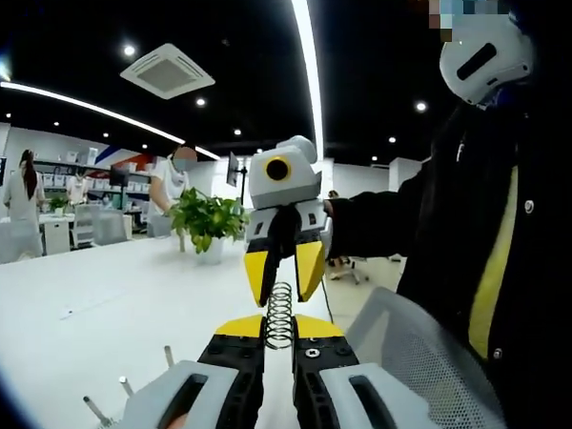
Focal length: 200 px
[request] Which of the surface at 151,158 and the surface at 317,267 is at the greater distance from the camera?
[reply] The surface at 151,158
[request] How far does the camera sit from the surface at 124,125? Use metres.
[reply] 3.49 m
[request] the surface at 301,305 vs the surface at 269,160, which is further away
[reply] The surface at 301,305
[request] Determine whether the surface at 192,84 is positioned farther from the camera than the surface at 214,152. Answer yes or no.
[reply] No
